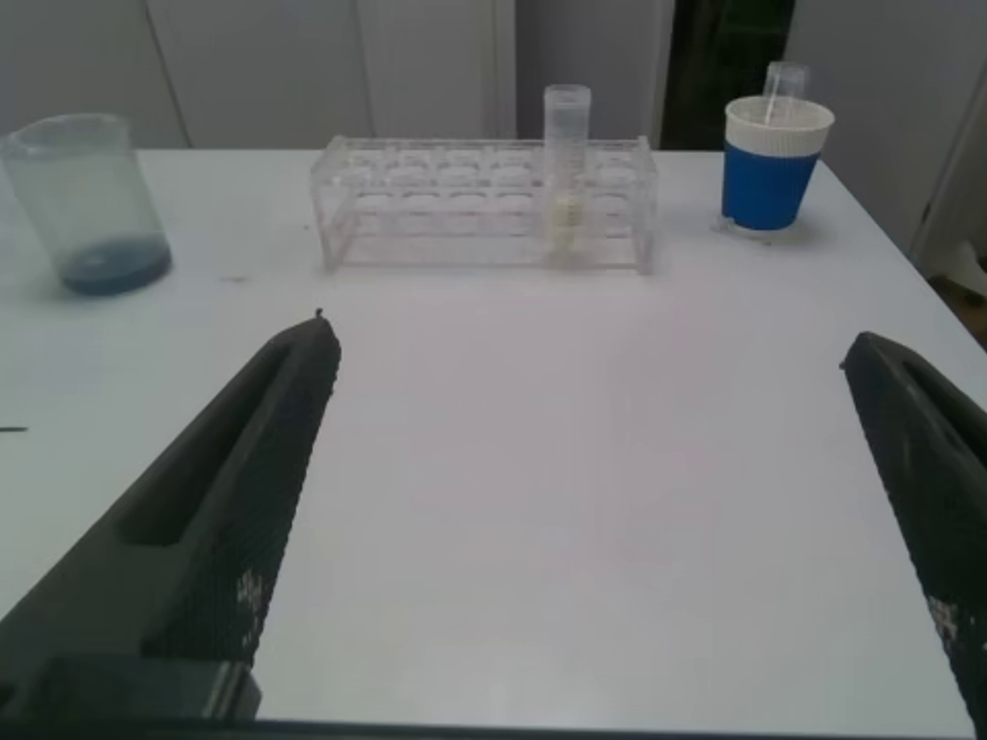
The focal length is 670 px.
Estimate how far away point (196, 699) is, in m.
0.061
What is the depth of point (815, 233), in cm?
52.9
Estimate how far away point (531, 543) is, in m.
0.300
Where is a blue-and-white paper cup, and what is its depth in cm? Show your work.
Location: (772, 153)
Opposite edges: (775, 229), (780, 120)
Span in pixels = sqrt((780 - 775)**2 + (229 - 120)**2) = 109 px
True span ~ 8.4 cm
Distance = focal length * true span / span in pixels = 670 * 8.4 / 109 = 51.6 cm
